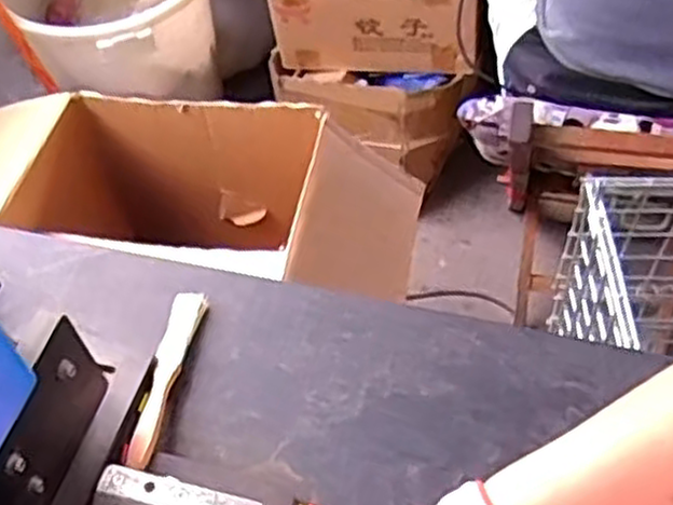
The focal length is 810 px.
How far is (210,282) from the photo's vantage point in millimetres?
648

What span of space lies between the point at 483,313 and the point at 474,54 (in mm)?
477

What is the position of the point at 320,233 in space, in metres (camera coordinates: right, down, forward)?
(-0.020, -0.025, 1.058)

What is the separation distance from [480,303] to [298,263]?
0.590 metres

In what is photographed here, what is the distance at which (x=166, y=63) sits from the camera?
58.37 inches

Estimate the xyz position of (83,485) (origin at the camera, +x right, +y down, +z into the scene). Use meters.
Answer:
(-0.170, 0.156, 0.555)

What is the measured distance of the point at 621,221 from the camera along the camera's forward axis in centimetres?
94.9

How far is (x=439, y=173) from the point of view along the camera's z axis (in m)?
1.604

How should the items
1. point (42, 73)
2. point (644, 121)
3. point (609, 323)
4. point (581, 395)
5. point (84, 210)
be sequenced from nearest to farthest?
point (581, 395), point (609, 323), point (644, 121), point (84, 210), point (42, 73)

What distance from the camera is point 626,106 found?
1077 millimetres

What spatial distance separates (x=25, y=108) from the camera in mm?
1235

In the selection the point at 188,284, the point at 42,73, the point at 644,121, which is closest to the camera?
the point at 188,284

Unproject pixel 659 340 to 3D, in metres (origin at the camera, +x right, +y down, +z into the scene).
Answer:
(0.458, 0.124, 1.149)

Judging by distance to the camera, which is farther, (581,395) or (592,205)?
(592,205)

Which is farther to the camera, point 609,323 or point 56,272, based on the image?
point 609,323

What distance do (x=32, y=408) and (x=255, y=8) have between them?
4.744 feet

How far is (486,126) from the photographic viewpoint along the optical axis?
3.515ft

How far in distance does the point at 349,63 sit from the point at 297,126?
345mm

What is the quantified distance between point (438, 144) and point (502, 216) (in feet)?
0.646

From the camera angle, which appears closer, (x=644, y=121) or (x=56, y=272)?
(x=56, y=272)

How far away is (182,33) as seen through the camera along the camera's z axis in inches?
57.74

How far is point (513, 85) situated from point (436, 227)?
1.724 feet

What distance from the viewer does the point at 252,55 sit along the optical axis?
183.5cm
